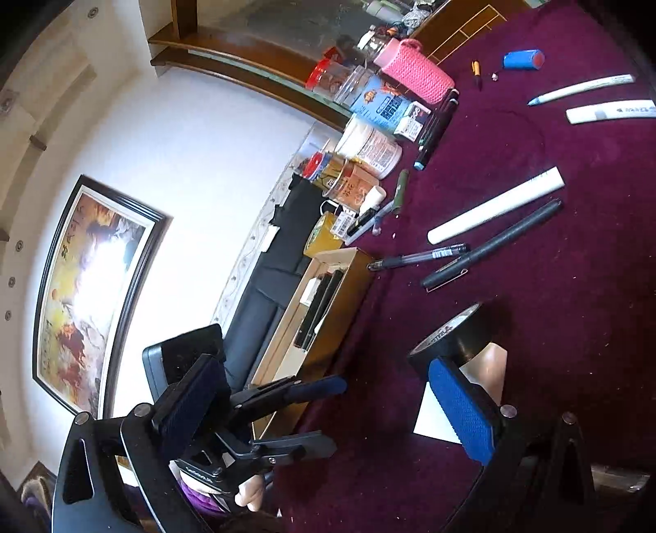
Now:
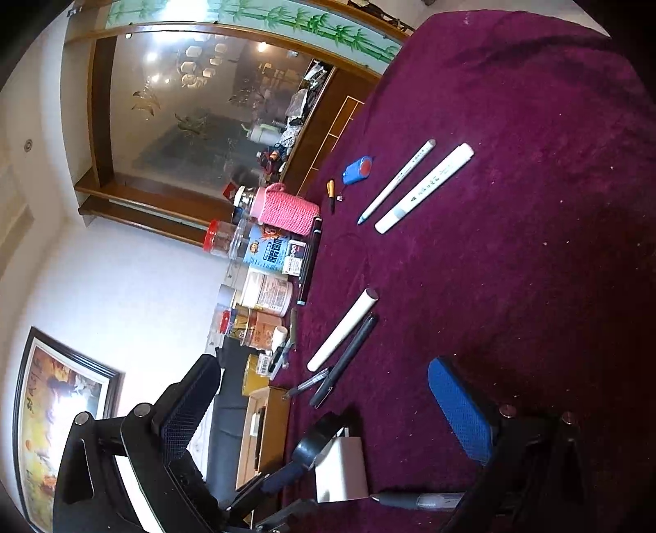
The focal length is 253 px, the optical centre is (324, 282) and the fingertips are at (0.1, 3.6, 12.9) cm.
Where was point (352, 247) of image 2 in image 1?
[514, 125]
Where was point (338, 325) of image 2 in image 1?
[491, 199]
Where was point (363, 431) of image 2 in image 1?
[514, 341]
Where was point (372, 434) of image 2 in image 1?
[530, 349]
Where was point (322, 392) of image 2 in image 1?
[448, 273]
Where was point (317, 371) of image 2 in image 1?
[440, 245]
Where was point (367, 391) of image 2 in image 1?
[531, 290]
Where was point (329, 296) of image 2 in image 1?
[467, 167]
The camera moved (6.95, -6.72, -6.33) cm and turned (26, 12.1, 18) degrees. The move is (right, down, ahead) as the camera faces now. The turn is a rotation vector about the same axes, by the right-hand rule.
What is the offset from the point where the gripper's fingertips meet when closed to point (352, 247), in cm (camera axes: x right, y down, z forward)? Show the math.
Same point in image 1: (514, 125)
Lens distortion: too large to triangulate
Depth ≈ 32.4 cm
Right of the camera ≈ 3.7 cm
Down from the camera ≈ -4.6 cm
Offset = (right, down, depth) − fingertips = (3.7, -4.6, 32.4) − (0.1, 3.6, 12.9) = (3.6, -8.2, 19.5) cm
If I closed now, would that point be between the fingertips? no
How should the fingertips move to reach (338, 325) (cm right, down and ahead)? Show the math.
Same point in image 1: (491, 199)
Lens distortion: too large to triangulate
Depth ≈ 26.9 cm
Right of the camera = (x − centre x) × depth / focal length = (338 − 324) × 26.9 / 253 = 1.5 cm
Down from the camera = (y − centre y) × depth / focal length = (325 − 282) × 26.9 / 253 = 4.6 cm
Offset = (right, down, depth) − fingertips = (1.5, 4.6, 26.9) − (0.1, 3.6, 12.9) = (1.4, 1.0, 14.0) cm
If I closed now, would that point be between the fingertips? no
